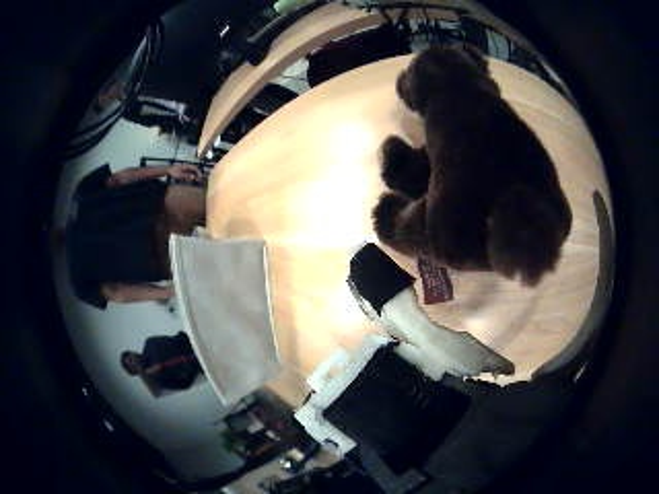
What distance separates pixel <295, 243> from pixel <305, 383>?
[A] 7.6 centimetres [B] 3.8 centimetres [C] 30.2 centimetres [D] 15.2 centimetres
C
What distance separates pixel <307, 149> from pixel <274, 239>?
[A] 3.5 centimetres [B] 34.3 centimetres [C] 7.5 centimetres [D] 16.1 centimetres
D
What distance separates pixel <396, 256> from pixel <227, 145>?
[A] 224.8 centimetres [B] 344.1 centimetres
A
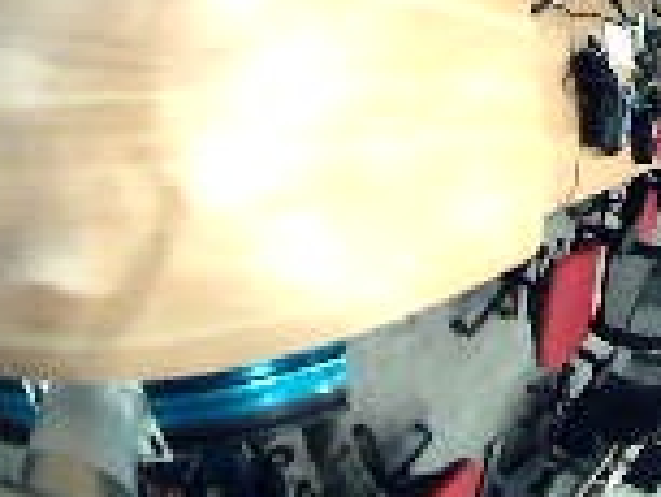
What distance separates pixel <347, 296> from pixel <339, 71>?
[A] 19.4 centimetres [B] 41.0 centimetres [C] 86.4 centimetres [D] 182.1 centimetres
A
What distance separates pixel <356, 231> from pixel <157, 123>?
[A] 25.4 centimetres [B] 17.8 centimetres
B
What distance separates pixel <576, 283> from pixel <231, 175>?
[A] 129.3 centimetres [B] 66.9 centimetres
A
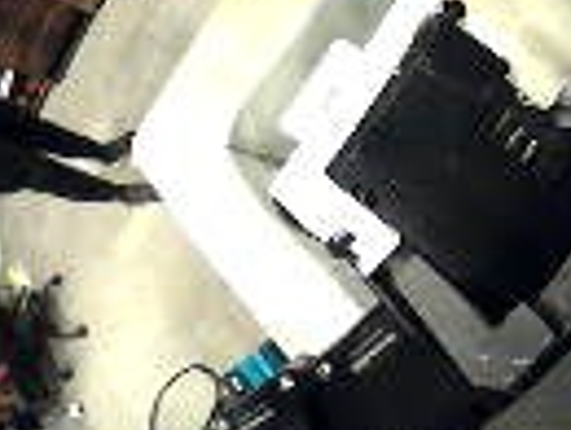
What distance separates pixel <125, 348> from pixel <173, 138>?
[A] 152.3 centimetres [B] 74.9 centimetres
A
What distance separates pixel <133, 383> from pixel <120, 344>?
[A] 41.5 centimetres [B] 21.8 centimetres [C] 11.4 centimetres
B
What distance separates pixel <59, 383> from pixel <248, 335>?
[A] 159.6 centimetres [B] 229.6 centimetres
A
